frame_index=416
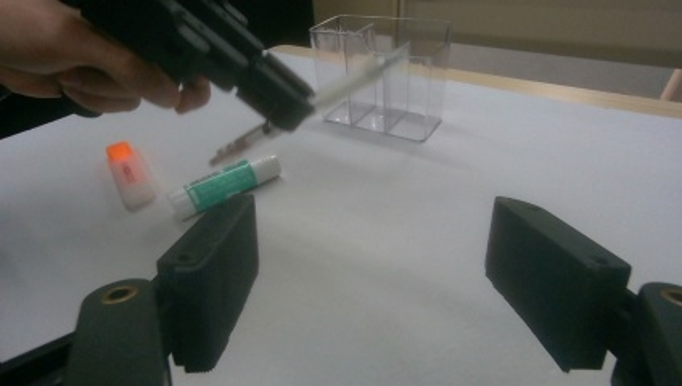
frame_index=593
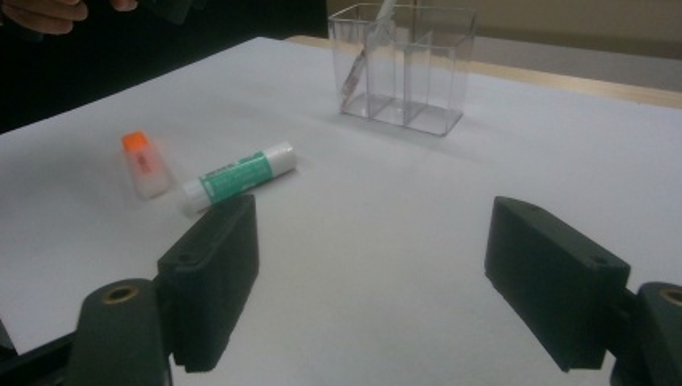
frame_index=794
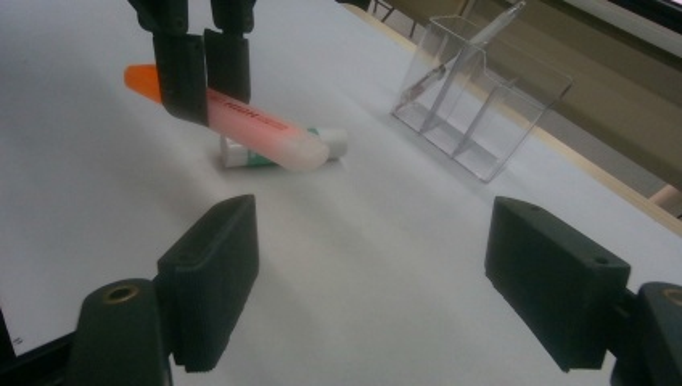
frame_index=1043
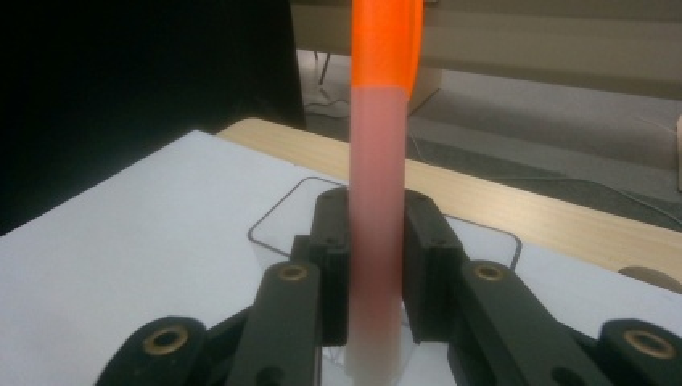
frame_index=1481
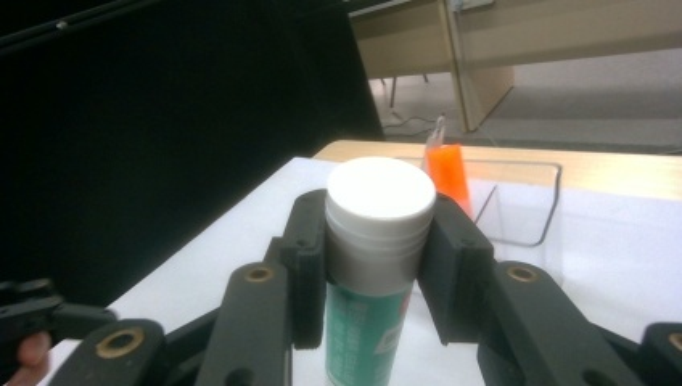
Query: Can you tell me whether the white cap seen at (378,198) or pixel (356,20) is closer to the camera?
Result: The white cap seen at (378,198) is closer.
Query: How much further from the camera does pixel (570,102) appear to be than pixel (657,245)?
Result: Roughly 1.471 metres.
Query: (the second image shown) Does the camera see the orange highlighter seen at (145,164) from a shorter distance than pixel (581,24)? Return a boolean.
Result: true
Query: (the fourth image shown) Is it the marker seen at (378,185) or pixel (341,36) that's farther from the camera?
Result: Pixel (341,36).
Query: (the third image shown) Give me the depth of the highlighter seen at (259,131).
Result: The camera is 0.165 metres from the highlighter seen at (259,131).
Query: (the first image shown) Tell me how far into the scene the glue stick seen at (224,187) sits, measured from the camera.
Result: It's 0.294 metres away.
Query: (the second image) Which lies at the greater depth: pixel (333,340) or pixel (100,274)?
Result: Pixel (100,274), I'd say.
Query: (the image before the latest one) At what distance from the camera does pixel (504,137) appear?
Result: The camera is 1.676 metres from pixel (504,137).
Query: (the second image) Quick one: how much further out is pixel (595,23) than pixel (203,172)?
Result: 0.994 metres.
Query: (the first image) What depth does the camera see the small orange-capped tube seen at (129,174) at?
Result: That's 0.333 metres.
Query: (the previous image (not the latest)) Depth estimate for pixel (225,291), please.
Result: Maybe 0.284 metres.
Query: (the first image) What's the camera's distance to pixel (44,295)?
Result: Approximately 0.244 metres.
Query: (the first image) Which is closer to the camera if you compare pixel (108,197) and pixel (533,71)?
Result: Should be pixel (108,197).
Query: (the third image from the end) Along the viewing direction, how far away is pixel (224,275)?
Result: I'd estimate 0.074 metres.
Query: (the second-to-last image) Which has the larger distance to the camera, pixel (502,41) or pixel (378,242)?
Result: Pixel (502,41), by depth.
